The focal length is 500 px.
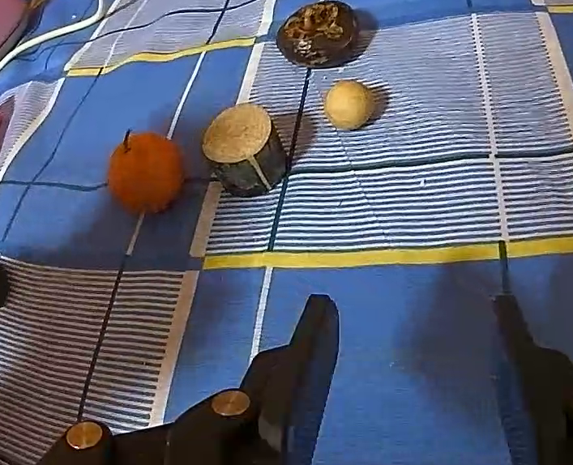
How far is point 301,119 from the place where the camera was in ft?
0.812

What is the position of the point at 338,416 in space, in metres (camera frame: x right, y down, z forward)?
(0.015, 0.063, 0.162)

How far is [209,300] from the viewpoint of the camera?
206mm

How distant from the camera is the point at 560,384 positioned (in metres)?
0.078

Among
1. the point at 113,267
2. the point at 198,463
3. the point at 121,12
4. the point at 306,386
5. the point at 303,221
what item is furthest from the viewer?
the point at 121,12

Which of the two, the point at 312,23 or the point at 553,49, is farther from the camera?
the point at 312,23

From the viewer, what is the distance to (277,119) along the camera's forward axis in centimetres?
25.4

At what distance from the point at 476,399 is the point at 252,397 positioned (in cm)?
9.3

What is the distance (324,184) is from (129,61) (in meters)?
0.201

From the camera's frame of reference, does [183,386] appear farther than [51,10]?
No

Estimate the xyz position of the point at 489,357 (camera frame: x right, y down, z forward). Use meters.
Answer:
(0.066, 0.044, 0.154)

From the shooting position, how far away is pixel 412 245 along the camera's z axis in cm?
18.8

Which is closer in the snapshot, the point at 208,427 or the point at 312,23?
the point at 208,427

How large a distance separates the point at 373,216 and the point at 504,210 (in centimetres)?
5.3

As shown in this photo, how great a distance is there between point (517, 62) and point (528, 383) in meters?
0.194

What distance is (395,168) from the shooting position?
0.211m

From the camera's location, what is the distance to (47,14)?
448 mm

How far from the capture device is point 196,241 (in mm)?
227

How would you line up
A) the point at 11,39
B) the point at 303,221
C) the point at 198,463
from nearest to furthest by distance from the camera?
the point at 198,463 → the point at 303,221 → the point at 11,39

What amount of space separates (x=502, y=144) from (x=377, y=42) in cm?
10.3

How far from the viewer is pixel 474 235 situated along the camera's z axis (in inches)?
7.11

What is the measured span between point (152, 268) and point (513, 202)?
0.527 ft

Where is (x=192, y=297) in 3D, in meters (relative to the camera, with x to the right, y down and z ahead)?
(-0.041, 0.028, 0.210)
